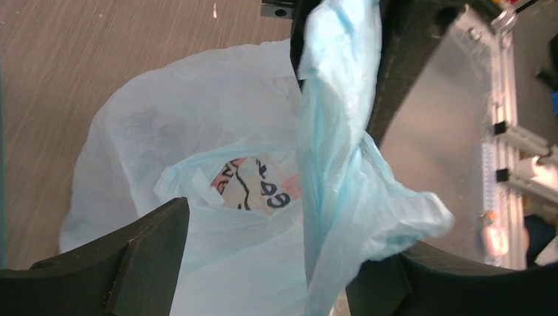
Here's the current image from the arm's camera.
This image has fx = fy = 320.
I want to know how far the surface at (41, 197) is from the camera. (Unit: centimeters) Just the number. 34.5
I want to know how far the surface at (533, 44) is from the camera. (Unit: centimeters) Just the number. 281.2
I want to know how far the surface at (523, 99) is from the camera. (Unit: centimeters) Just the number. 252.2
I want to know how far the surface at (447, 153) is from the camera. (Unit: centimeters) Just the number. 66.3
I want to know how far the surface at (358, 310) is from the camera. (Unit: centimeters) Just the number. 11.4
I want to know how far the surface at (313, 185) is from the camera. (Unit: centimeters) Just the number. 10.0
